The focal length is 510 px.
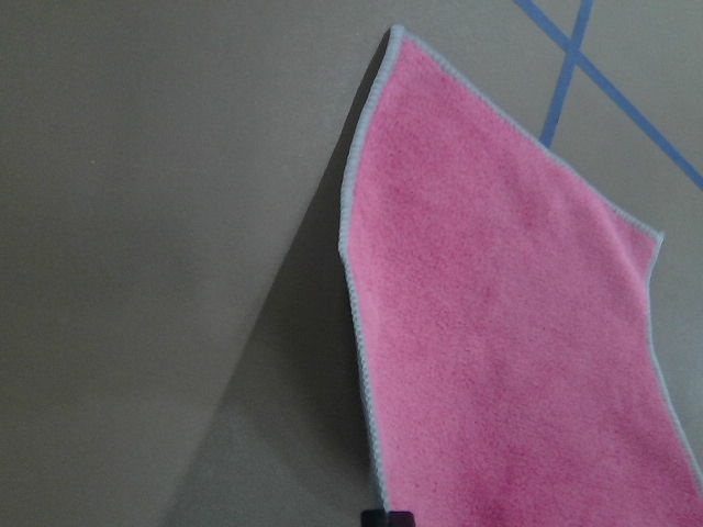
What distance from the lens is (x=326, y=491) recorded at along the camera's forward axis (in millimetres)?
233

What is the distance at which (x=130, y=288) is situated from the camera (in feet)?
0.640

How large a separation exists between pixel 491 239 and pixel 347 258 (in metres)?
0.091

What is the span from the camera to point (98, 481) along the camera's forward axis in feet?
0.618

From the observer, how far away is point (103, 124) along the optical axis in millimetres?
191

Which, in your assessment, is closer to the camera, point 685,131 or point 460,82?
point 460,82

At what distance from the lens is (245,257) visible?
0.217m

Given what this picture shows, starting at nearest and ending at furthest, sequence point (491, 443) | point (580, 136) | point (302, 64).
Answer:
point (302, 64)
point (491, 443)
point (580, 136)

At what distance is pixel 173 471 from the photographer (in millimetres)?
201

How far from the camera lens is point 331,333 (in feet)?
0.769

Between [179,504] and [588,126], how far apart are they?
319mm

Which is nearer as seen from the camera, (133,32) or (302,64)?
(133,32)

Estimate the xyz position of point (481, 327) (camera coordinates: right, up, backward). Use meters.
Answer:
(0.071, -0.034, -0.276)

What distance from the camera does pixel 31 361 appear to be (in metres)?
0.179

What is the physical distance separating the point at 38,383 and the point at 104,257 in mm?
50

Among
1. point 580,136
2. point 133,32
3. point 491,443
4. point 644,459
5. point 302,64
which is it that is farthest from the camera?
point 644,459

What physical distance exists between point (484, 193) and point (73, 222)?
0.656ft

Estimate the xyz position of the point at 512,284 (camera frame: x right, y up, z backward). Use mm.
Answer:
(91, -11, -289)

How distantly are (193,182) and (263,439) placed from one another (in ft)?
0.368

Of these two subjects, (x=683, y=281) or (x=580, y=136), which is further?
(x=683, y=281)

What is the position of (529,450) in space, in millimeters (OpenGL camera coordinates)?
(102, -106, -291)

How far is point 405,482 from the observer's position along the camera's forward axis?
242mm

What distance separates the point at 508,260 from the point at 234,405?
0.167 metres
